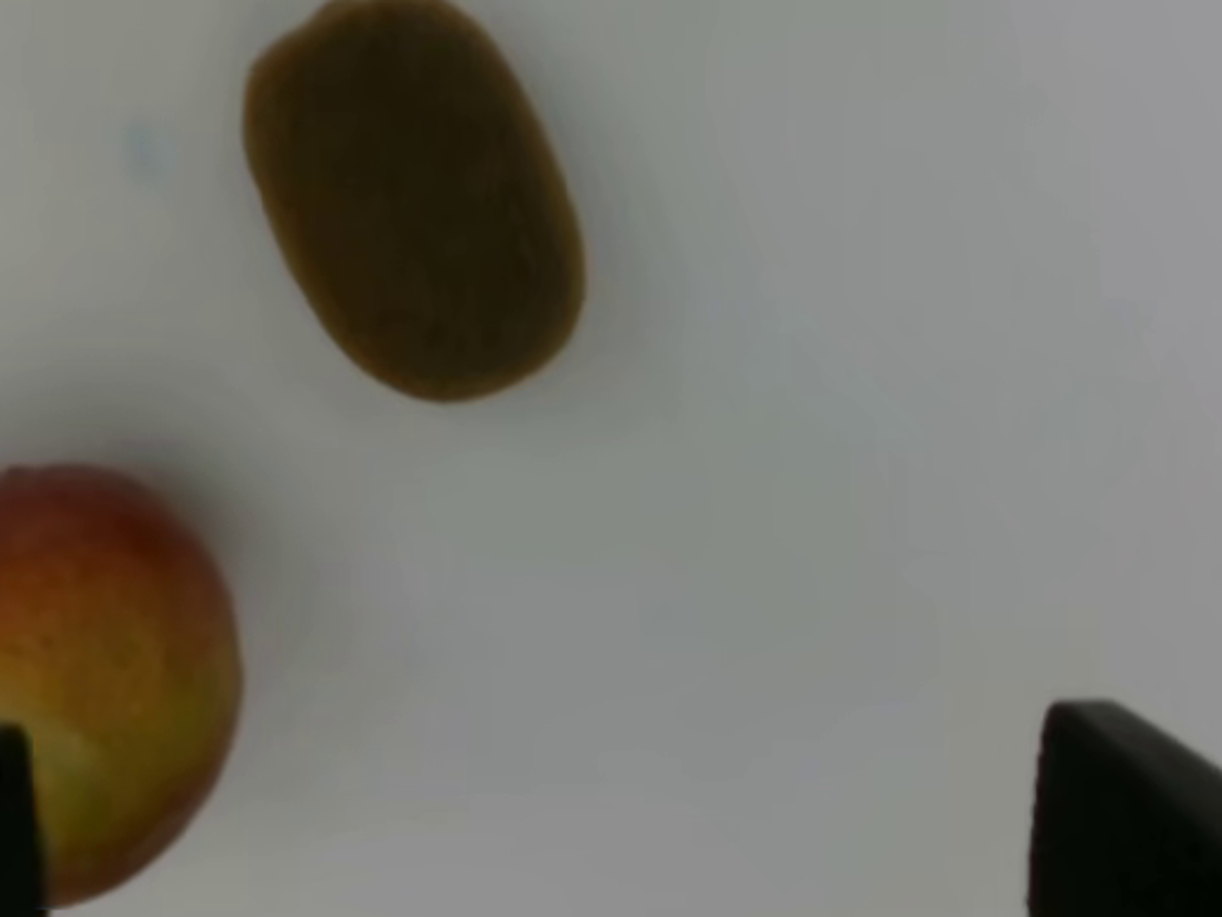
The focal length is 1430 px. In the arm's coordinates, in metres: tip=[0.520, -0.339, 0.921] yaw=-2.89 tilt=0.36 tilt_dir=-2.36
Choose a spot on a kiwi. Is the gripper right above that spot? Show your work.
Kiwi: at (413, 186)
Spot straight below the gripper: (228, 396)
Error right in the picture: about 0.031 m
Error up in the picture: about 0.043 m
Picture right, in the arm's axes = (cos(yaw), sin(yaw)) = (cos(-2.89), sin(-2.89)) = (-0.969, -0.249)
Picture up, in the arm's axes = (-sin(yaw), cos(yaw)) = (0.249, -0.969)
Move = error right * picture right + error up * picture up = 0.031 * (-0.969, -0.249) + 0.043 * (0.249, -0.969) = (-0.019, -0.049) m
New position = tip + move = (0.520, -0.339) + (-0.019, -0.049) = (0.501, -0.388) m
Distance to move = sqrt((-0.019)^2 + (-0.049)^2) = 0.053 m
Lined up (within 0.02 m)? 0.053 >= 0.02, so no
